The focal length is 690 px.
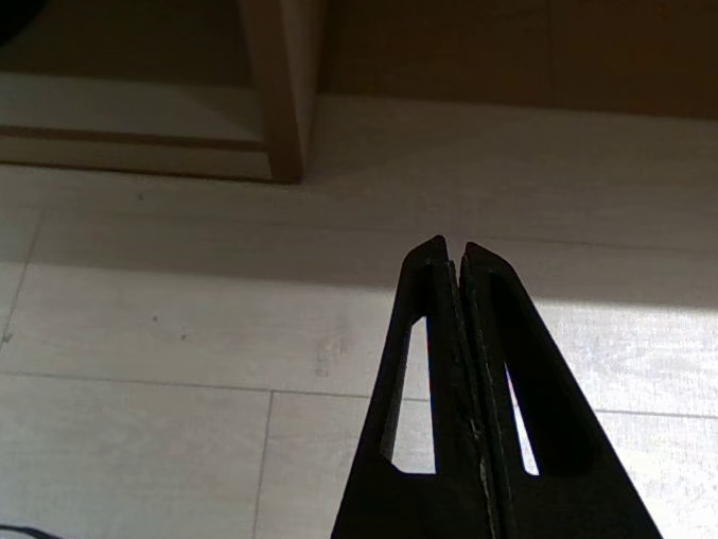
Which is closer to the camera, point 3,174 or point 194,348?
point 194,348

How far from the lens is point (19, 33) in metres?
0.830

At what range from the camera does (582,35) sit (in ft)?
2.994

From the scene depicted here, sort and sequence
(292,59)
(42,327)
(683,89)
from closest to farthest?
1. (292,59)
2. (42,327)
3. (683,89)

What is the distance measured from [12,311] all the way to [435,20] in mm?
632

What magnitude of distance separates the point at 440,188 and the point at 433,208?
0.098 ft

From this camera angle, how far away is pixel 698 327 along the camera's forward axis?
2.403ft

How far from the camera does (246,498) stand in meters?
0.669

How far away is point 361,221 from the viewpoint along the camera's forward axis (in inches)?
31.45

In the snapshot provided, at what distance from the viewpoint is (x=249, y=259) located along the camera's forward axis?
0.781m

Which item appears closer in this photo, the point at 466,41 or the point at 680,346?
the point at 680,346

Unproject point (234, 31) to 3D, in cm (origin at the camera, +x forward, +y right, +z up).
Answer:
(82.1, -14.3, 28.0)

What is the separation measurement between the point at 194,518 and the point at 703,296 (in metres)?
0.592

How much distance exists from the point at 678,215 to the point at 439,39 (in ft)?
1.256

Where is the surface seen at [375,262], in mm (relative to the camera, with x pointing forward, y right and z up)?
(776, 21, 8)

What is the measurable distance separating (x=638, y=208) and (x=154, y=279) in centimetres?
56.6

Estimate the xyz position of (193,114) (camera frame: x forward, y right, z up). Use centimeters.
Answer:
(77.4, -18.0, 17.2)

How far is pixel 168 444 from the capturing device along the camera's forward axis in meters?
0.693

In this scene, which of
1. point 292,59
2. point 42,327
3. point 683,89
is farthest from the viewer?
point 683,89

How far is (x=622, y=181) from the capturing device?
32.09 inches

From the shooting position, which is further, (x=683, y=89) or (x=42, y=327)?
(x=683, y=89)

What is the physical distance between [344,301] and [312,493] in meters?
0.206

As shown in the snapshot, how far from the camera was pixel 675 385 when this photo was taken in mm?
704
